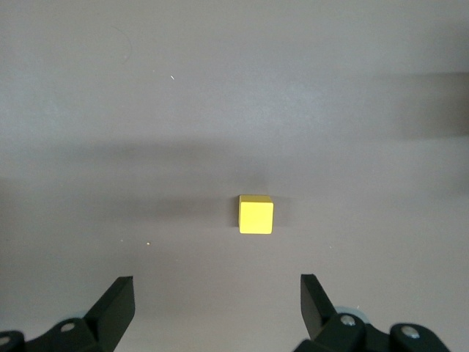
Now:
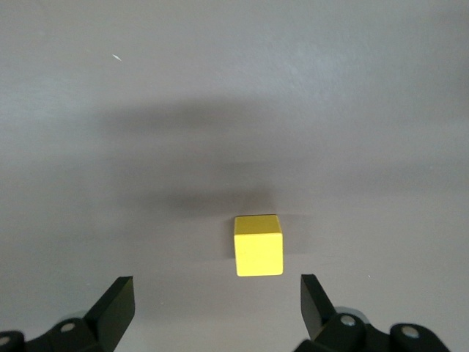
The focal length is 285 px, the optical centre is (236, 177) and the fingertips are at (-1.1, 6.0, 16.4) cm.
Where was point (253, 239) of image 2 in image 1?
[253, 206]
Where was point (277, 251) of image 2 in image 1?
[269, 215]
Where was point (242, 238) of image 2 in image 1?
[245, 205]
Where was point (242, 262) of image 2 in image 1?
[243, 222]
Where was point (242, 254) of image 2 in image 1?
[243, 216]
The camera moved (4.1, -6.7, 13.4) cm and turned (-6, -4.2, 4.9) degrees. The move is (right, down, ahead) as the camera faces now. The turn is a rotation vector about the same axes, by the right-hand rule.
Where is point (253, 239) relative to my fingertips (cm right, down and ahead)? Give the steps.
Same point in image 1: (253, 206)
Lens distortion: small
With the camera's turn undone = (253, 206) rotated by (6, 4.2, -4.9) degrees = (275, 174)
Shift in y = 174 - 239 = -65 px
Pixels from centre = 174 - 177 = -3 px
Depth = (focal length * move down - pixels from centre * move ahead) / shift = (285 * (-6.7) - (-3) * 13.4) / (-65) = (-1909.5 - (-40.2)) / (-65) = -1869.3 / (-65) = 28.8 cm
Right of the camera ~ 1.8 cm
Down from the camera ~ 6.4 cm
From the fingertips = (right, down, depth) - fingertips = (1.8, 6.4, 28.8) - (-1.1, 6.0, 16.4) = (2.9, 0.4, 12.4) cm
Between the fingers? no
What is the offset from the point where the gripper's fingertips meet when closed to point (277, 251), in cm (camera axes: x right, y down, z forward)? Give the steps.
Same point in image 1: (269, 215)
Lens distortion: small
With the camera's turn undone = (269, 215) rotated by (6, 4.2, -4.9) degrees = (292, 181)
Shift in y = 181 - 251 = -70 px
Pixels from centre = 181 - 177 = 4 px
Depth = (focal length * move down - pixels from centre * move ahead) / shift = (285 * (-6.7) - 4 * 13.4) / (-70) = (-1909.5 - 53.6) / (-70) = -1963.1 / (-70) = 28.0 cm
Right of the camera = (x - centre x) * depth / focal length = (277 - 236) * 28.0 / 285 = 4.0 cm
Down from the camera = (y - centre y) * depth / focal length = (251 - 177) * 28.0 / 285 = 7.3 cm
From the fingertips = (right, down, depth) - fingertips = (4.0, 7.3, 28.0) - (-1.1, 6.0, 16.4) = (5.1, 1.3, 11.6) cm
Between the fingers? no
